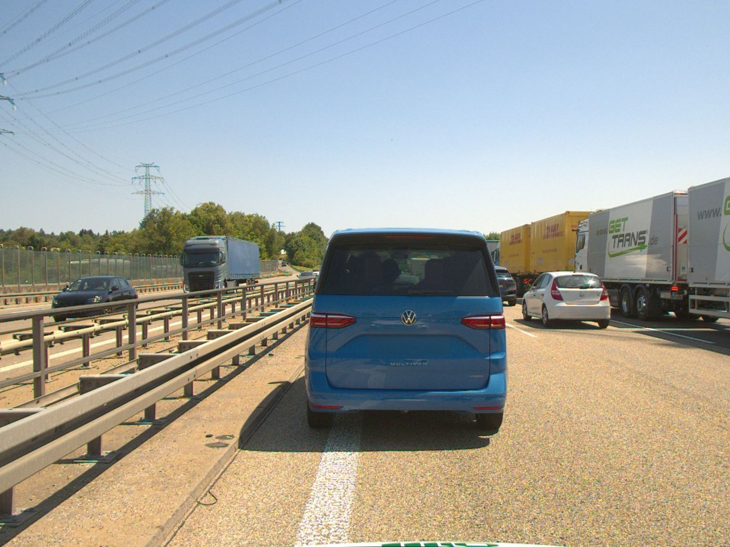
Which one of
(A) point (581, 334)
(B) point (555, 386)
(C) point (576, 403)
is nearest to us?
(C) point (576, 403)

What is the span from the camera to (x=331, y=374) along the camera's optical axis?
20.9 feet

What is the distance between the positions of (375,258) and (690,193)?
15.3 meters

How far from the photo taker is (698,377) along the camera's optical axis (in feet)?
34.7

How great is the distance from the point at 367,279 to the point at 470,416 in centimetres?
199

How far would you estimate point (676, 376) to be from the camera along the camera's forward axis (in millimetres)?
10691

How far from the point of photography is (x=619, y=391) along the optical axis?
30.1 ft

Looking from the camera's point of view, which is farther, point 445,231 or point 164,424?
point 164,424

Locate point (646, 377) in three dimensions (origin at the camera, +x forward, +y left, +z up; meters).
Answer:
(10.48, -4.06, -1.44)

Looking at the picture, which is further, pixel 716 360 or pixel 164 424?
pixel 716 360

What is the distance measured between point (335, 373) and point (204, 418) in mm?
1670

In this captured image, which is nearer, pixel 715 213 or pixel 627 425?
pixel 627 425

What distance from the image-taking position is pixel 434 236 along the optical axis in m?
6.36

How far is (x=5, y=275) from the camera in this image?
47343 millimetres

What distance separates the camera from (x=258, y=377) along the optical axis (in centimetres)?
995

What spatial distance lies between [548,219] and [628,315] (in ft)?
41.3

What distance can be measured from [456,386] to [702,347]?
10.2 meters

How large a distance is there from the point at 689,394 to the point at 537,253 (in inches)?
1180

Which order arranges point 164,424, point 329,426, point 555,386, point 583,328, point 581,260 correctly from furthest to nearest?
point 581,260 → point 583,328 → point 555,386 → point 164,424 → point 329,426

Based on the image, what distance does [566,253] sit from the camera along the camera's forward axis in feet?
107

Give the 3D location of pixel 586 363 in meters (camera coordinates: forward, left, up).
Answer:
(12.08, -3.67, -1.43)

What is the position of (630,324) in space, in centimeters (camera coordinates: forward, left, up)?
(2072, -759, -138)

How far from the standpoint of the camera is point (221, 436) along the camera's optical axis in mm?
6438
